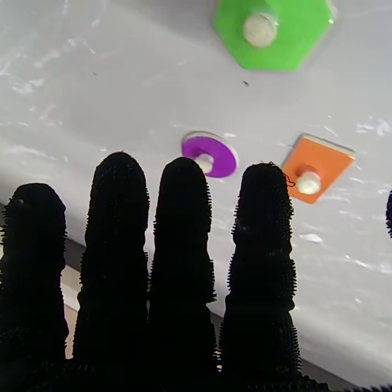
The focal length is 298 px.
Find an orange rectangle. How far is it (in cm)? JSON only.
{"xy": [315, 169], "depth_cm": 18.1}
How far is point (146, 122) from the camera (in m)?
0.22
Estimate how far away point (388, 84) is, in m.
0.13
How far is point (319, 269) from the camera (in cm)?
28.0
